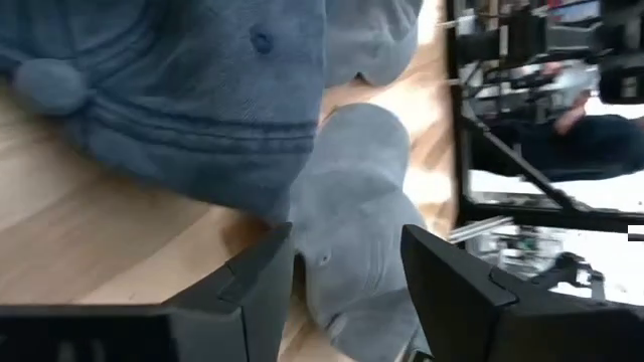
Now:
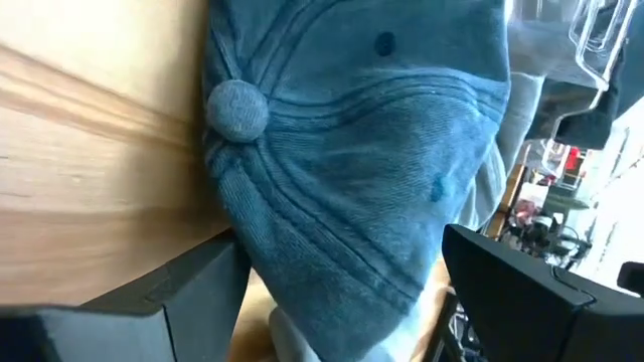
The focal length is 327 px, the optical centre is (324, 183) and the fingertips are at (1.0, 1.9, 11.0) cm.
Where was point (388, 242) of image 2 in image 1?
[240, 113]
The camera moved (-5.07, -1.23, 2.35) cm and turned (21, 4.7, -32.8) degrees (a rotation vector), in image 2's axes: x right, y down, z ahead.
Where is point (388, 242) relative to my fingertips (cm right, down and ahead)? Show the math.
Same point in image 1: (240, 113)
Lens distortion: small
Corrected for the turn = (240, 113) rotated by (-21, -4.7, 32.8) degrees = (233, 186)
Parallax in x = 233 - 388 = -155 px
Pixels from centre = 233 - 324 = -91 px
Depth = (focal length · move right - pixels from centre · move ahead) / parallax = (327 · (-5.07) - (-91) · 2.35) / (-155) = (-1657.89 - (-213.85)) / (-155) = -1444.04 / (-155) = 9.3 cm
Right of the camera = (x - centre x) · depth / focal length = (388 - 324) · 9.3 / 327 = 1.8 cm
Down from the camera = (y - centre y) · depth / focal length = (242 - 183) · 9.3 / 327 = 1.7 cm
Offset = (right, down, depth) - fingertips = (1.8, 1.7, 9.3) - (1.0, 1.9, 11.0) = (0.8, -0.2, -1.7) cm
Between the fingers? yes
